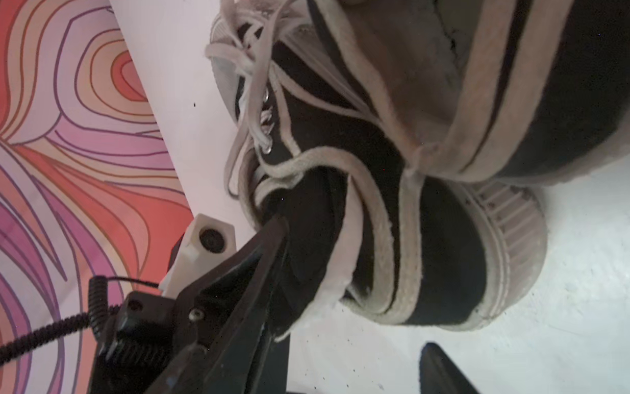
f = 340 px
(1) Give the depth of the point at [22, 331] relative to the camera.
A. 453mm B. 303mm
Solution: A. 453mm
(2) How far is the point at [589, 359] from the point at [372, 343]?
A. 74mm B. 312mm C. 152mm D. 643mm
Solution: C. 152mm
(3) please estimate depth for the point at [494, 297]
A. 60mm B. 142mm C. 92mm
Solution: B. 142mm
(4) Is the point at [589, 359] in excess of 80mm from the lens?
A. No B. Yes
Solution: B. Yes
